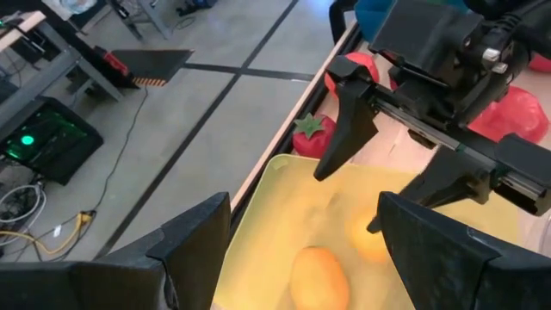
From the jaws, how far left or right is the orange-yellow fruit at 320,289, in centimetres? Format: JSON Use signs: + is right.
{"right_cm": 3.0}
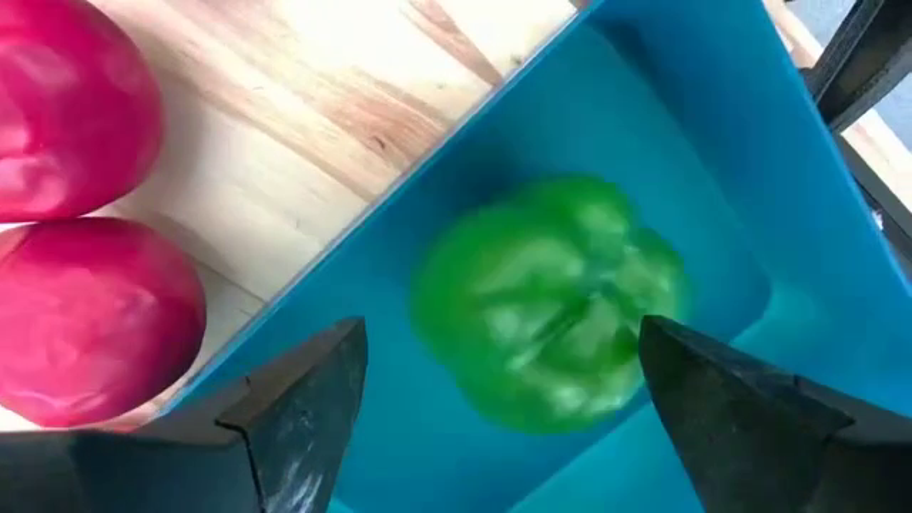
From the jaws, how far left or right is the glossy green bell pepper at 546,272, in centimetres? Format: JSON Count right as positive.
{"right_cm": 1.3}
